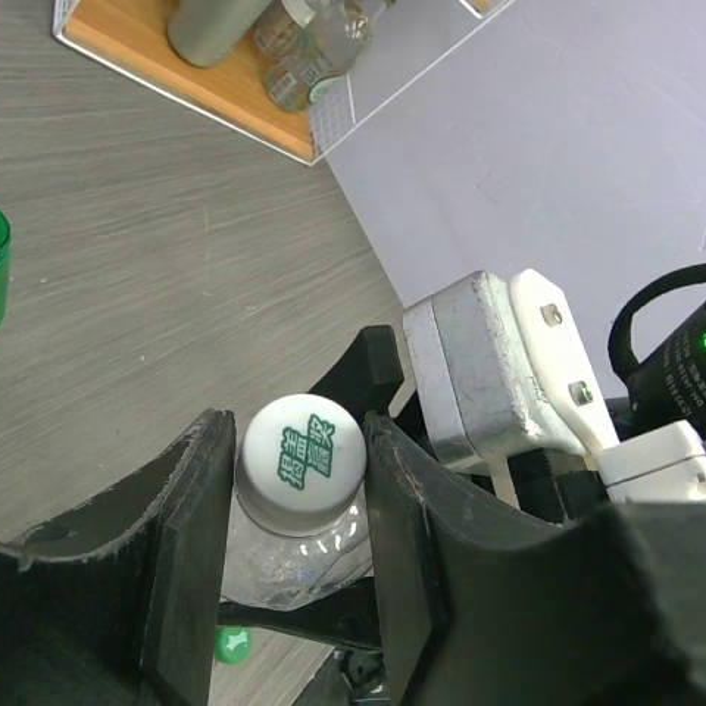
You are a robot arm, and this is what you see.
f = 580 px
the white cap seen at (303, 455) width estimate (centimetres) ... 2.8
